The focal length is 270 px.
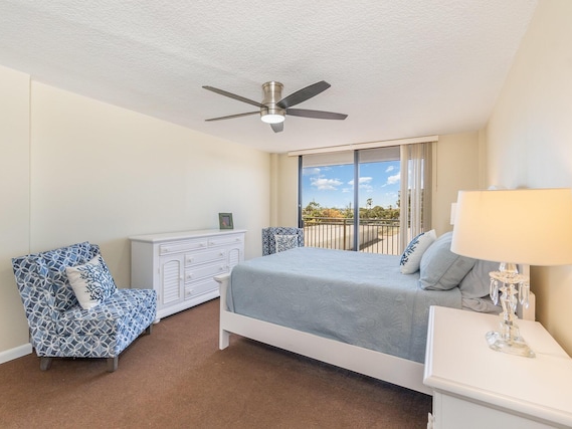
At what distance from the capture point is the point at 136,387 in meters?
1.93

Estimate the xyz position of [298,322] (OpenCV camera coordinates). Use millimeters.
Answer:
(92, 831, 2119)

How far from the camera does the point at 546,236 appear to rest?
2.95 ft

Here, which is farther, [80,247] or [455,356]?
[80,247]

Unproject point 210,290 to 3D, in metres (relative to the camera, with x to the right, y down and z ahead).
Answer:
(-1.02, 1.03, 3.71)

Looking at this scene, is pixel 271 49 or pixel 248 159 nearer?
pixel 271 49

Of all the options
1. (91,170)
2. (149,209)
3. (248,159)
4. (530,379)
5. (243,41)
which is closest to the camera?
(530,379)

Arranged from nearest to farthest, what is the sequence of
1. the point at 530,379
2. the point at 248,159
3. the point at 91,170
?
1. the point at 530,379
2. the point at 91,170
3. the point at 248,159

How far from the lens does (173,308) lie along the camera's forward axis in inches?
126

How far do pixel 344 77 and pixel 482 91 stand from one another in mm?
1389

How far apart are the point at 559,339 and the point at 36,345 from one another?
3.24 metres

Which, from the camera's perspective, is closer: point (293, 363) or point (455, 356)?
point (455, 356)

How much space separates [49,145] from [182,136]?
60.7 inches

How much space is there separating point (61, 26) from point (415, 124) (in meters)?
3.62

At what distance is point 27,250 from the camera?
2383mm

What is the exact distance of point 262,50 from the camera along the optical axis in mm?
1924

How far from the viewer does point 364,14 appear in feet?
5.14

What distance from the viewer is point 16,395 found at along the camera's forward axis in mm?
1848

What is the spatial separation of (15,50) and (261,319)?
9.00 ft

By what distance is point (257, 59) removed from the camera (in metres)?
2.04

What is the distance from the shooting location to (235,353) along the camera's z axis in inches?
95.1

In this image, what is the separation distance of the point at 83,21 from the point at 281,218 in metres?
4.37

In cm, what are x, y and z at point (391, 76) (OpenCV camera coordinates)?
(89, -116, 231)
